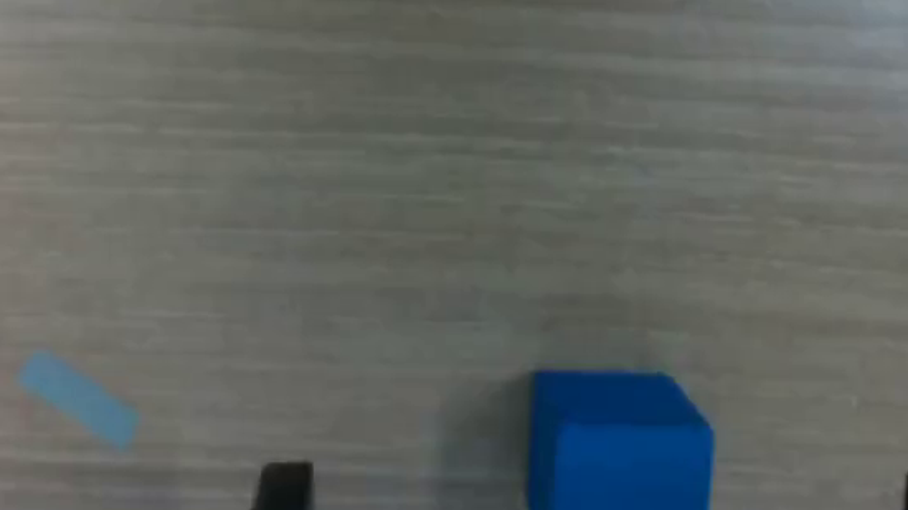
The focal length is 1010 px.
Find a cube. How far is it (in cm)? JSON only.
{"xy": [621, 444], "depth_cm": 16.4}
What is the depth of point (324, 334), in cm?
18.5
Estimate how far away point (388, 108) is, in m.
0.18
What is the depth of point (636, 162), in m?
0.18
